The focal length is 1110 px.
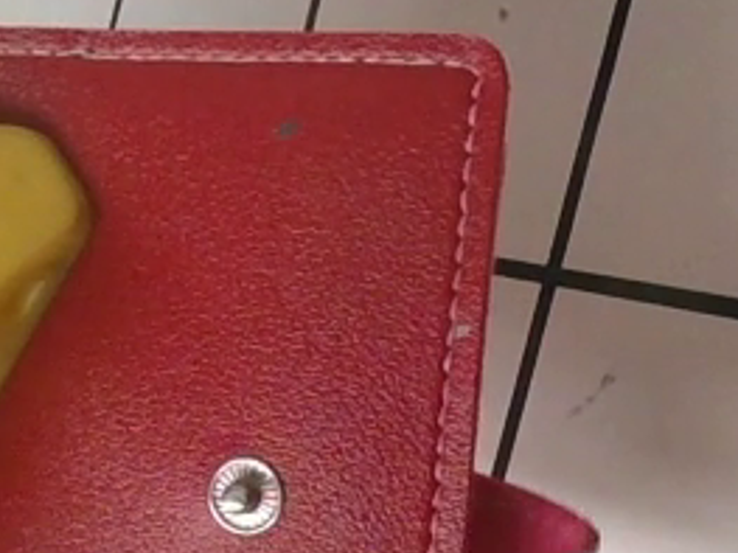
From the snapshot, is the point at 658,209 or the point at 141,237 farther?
the point at 658,209

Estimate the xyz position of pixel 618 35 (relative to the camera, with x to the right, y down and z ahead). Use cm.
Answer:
(5.2, -4.9, 23.3)

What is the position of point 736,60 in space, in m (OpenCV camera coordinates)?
(0.070, -0.041, 0.212)

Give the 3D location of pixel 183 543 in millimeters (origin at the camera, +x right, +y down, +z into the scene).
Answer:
(-21, 31, 128)

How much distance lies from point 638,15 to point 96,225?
0.450 ft

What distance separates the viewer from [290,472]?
0.124m

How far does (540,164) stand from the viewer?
240mm

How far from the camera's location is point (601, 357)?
21.7 centimetres

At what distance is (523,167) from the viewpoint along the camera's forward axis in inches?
9.59

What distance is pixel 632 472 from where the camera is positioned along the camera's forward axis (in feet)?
0.673

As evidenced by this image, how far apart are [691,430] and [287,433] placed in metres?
0.101

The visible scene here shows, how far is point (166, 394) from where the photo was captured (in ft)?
0.430

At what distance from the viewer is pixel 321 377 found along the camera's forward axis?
0.124m

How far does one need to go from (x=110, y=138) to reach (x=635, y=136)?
12.2 cm

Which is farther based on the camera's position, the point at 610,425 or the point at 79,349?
the point at 610,425

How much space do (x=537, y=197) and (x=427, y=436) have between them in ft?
0.416

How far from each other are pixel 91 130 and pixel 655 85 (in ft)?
0.415

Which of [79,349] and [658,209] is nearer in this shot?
[79,349]

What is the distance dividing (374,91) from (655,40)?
119 millimetres

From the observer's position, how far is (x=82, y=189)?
0.138 metres

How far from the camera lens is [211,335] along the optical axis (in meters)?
0.130
